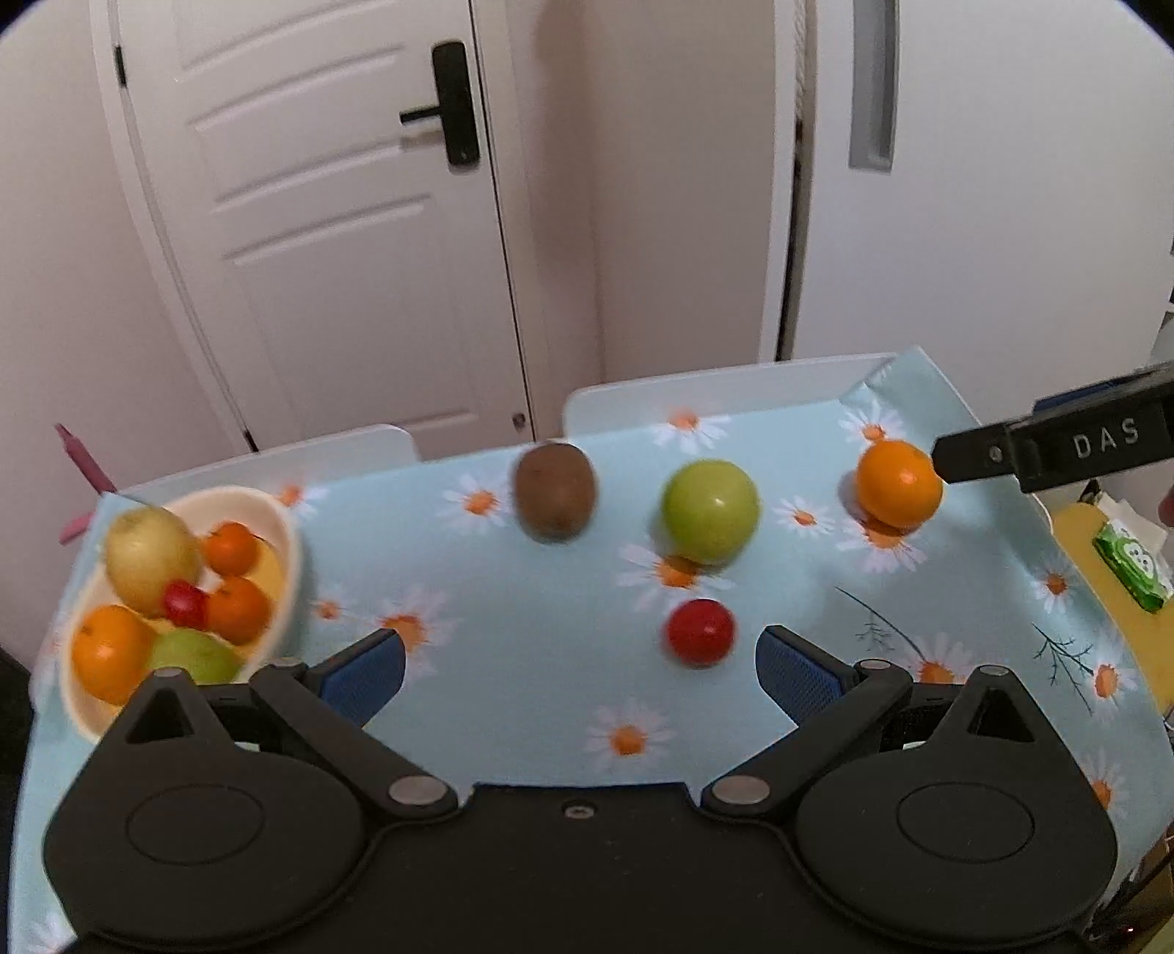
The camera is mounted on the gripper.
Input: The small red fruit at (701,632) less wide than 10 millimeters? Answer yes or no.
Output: no
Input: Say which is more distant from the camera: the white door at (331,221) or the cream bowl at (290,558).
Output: the white door
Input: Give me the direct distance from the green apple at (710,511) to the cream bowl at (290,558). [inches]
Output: about 9.1 inches
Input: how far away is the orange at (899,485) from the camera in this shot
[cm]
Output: about 28.3 centimeters
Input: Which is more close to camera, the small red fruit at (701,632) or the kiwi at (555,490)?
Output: the small red fruit
